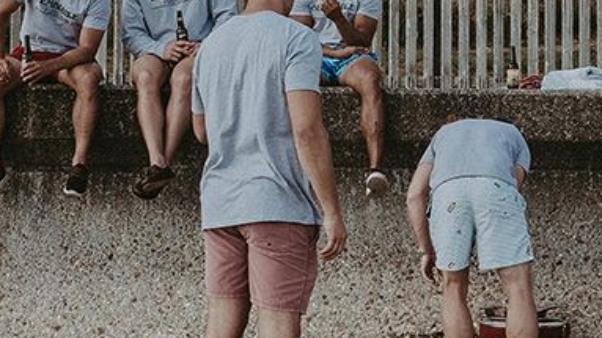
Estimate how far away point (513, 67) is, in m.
7.291
